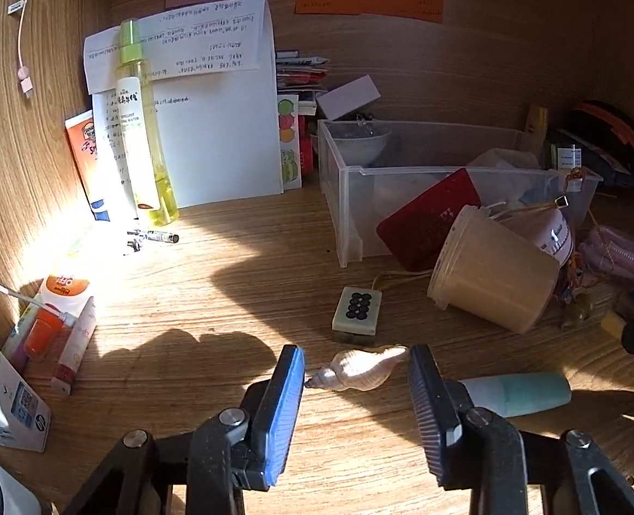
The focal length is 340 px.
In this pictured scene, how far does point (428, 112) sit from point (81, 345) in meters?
0.51

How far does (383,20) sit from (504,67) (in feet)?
0.69

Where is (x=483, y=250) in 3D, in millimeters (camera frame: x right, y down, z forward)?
(89, -5, 163)

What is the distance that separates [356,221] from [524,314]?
0.13m

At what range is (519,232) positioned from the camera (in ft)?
0.65

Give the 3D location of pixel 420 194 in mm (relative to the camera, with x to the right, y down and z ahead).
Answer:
(70, -44, 218)

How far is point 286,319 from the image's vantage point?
8.29 inches

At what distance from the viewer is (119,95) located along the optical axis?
24.8 centimetres

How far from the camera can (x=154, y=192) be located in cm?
30.8

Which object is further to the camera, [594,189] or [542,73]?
[542,73]

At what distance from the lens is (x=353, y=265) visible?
0.25 m

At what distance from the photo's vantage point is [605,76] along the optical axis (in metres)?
0.35

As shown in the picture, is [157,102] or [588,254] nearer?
[588,254]

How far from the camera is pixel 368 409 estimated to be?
15.2 centimetres

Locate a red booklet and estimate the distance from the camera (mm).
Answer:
(428, 217), 221 mm

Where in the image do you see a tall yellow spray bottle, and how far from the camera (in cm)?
(140, 125), 26.7 cm

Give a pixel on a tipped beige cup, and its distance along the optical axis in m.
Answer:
(493,271), 0.161 m

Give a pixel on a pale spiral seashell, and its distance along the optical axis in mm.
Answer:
(360,368), 116 mm

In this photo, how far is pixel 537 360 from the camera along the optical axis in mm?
161

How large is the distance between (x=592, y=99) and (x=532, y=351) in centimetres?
56.0

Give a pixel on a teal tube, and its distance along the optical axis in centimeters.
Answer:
[518,394], 13.2 centimeters

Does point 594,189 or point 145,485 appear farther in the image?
point 594,189

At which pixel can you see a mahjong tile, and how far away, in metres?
[356,312], 0.188 metres
